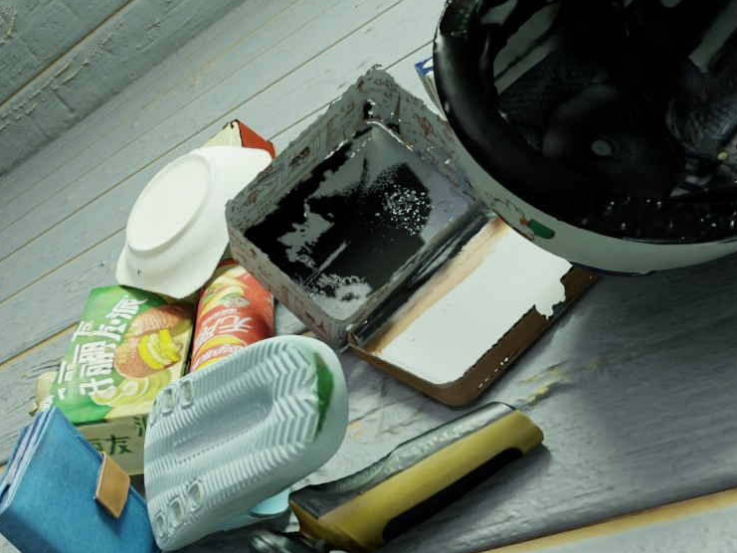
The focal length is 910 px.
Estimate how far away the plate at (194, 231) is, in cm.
85.7
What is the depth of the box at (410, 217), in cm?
65.7
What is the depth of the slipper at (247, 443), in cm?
57.6
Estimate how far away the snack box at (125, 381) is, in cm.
81.3
